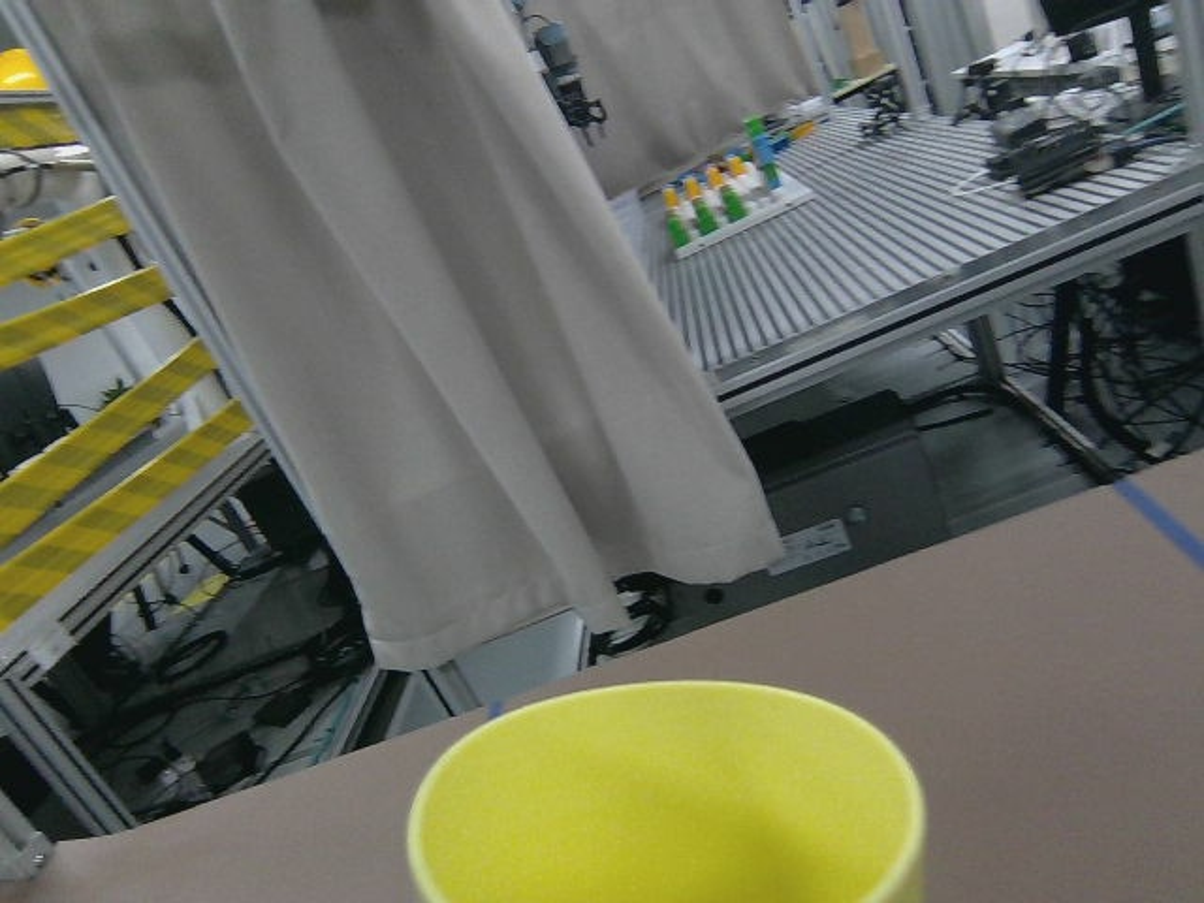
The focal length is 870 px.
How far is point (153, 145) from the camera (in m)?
1.013
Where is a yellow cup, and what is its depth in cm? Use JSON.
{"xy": [683, 791], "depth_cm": 16.4}
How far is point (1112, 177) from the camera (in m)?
1.025
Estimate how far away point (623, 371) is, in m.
1.047
